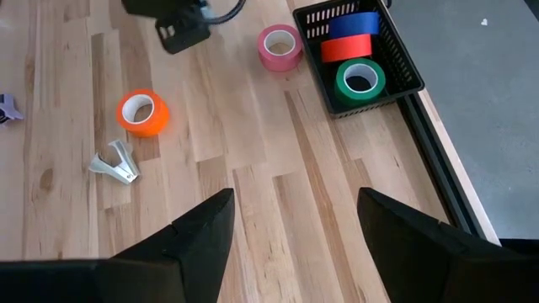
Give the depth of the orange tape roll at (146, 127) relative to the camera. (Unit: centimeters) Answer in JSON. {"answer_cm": 34.5}
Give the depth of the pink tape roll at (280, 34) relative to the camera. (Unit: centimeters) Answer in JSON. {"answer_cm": 38.1}
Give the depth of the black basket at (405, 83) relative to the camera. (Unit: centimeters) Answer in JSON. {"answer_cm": 32.8}
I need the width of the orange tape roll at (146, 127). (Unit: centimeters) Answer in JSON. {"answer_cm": 6.5}
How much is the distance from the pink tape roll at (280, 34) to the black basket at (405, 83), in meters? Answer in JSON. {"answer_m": 0.180}
